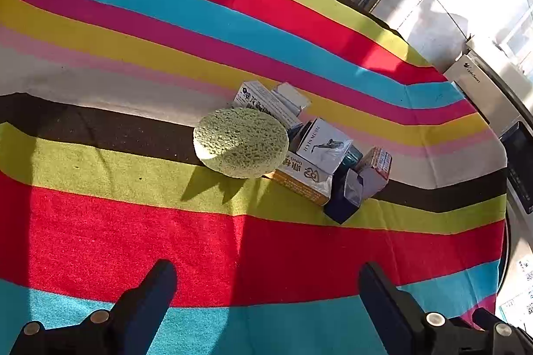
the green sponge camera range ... 21.0 cm.
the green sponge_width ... 7.6 cm.
